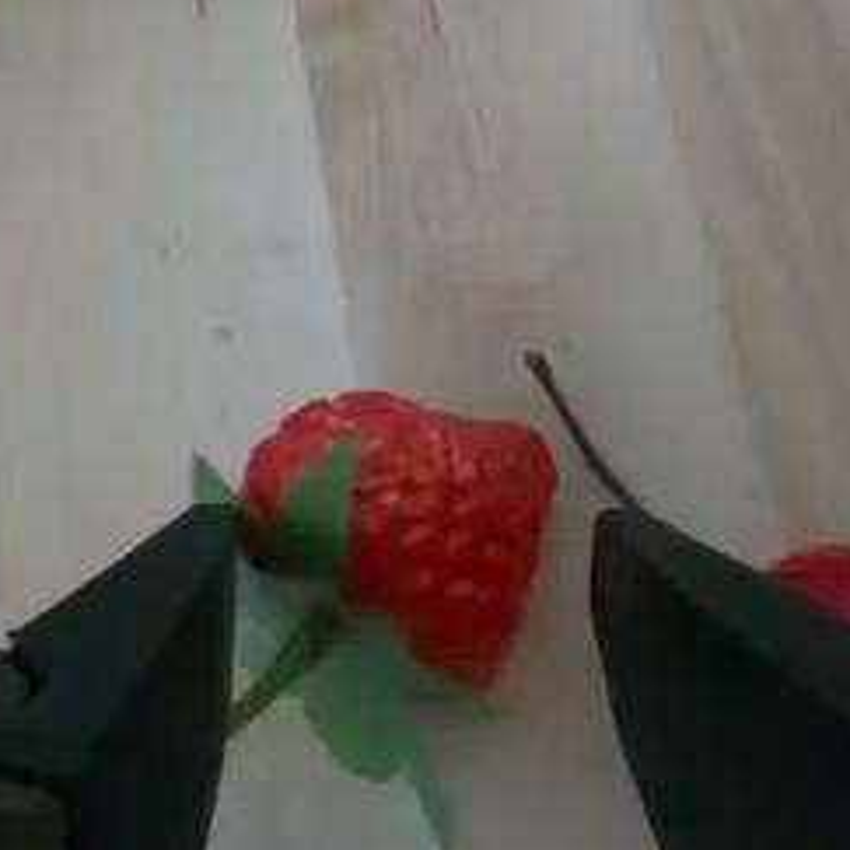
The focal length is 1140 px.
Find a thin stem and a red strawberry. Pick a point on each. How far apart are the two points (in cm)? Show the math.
Thin stem: at (540, 365), depth ~ 13.3 cm
Red strawberry: at (456, 473), depth ~ 11.3 cm
Gap across the image ~ 1.6 cm
Depth gap = 13.3 - 11.3 = 2.0 cm
Straight-line distance = sqrt(gap across the image**2 + depth gap**2) = sqrt(1.6**2 + 2.0**2) = 2.6 cm
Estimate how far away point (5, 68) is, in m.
0.15
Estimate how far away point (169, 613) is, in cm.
8.0
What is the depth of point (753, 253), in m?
0.14
